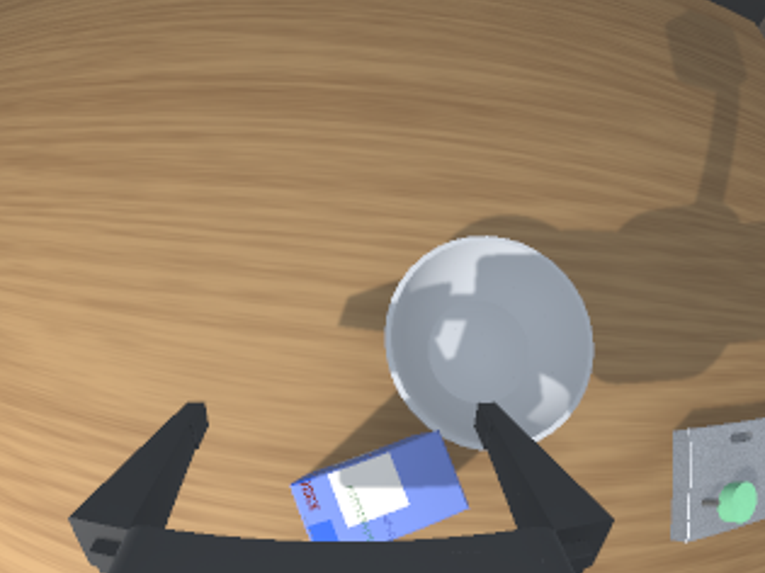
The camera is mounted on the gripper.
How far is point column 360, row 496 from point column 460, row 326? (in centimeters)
~12.8 cm
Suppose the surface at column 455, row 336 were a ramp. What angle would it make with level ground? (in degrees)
~0°
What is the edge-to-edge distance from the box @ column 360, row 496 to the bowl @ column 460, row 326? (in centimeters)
~0.4 cm
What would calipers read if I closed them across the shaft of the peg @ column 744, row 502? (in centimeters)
~2.6 cm
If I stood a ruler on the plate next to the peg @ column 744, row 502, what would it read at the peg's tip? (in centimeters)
~1.3 cm
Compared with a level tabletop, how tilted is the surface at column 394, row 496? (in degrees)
~0°
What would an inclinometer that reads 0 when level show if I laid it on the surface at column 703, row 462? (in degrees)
~1°
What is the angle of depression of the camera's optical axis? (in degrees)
~69°
